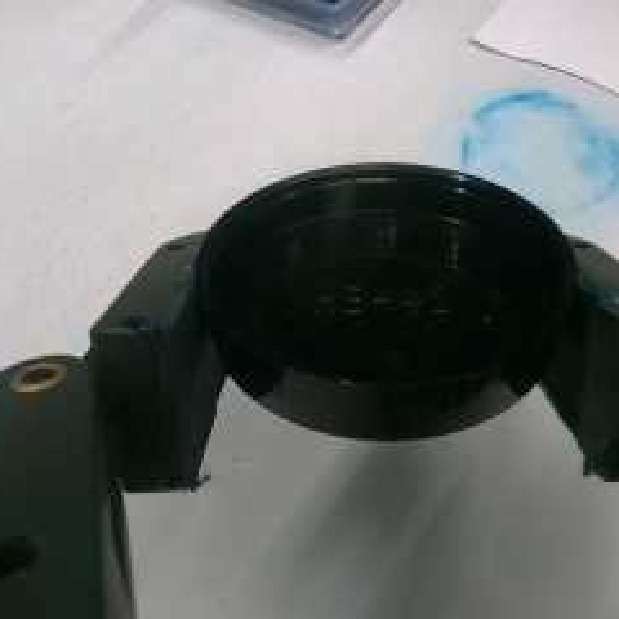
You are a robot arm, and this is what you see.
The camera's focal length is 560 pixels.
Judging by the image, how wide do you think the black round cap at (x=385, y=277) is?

58 millimeters.

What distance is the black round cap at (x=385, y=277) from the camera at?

105 millimeters.

